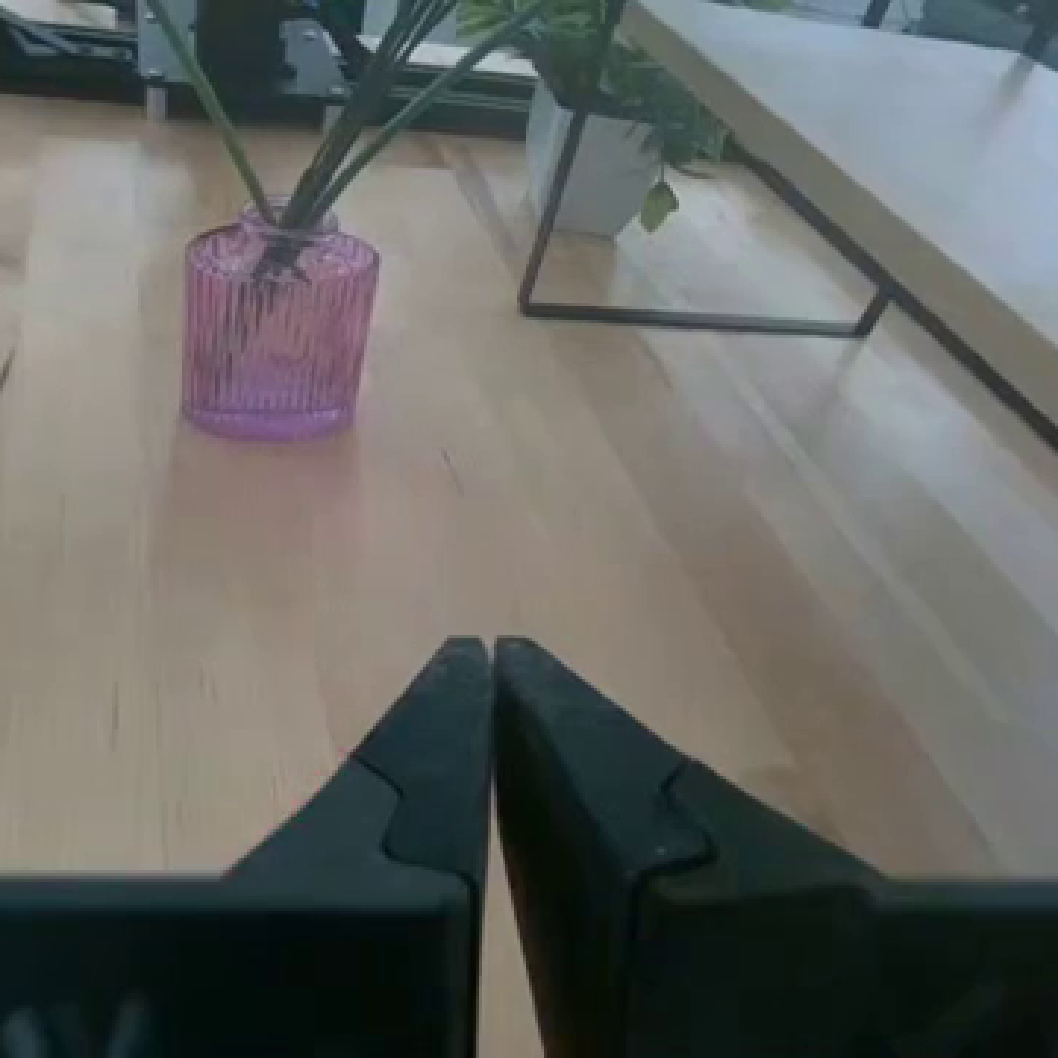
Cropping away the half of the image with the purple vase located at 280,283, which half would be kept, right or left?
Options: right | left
right
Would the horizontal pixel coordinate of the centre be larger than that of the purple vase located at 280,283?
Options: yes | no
yes
